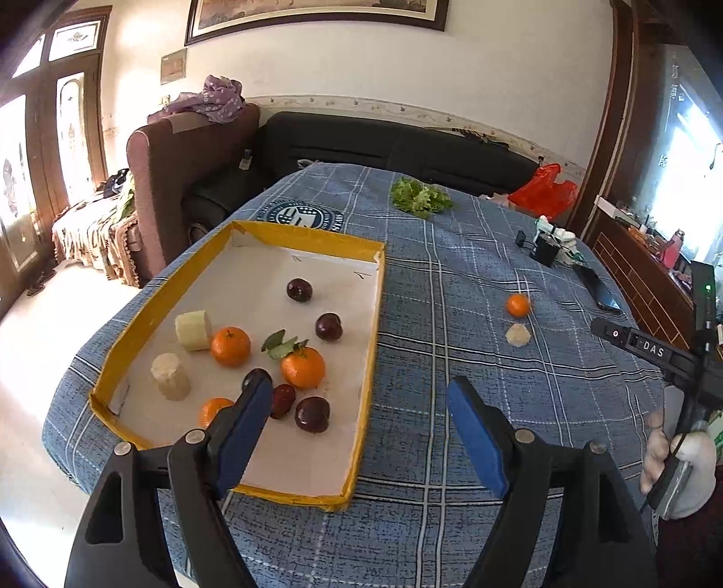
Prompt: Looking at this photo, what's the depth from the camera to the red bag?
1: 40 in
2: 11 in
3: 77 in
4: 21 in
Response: 1

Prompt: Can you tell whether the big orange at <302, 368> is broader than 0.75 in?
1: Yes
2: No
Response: 1

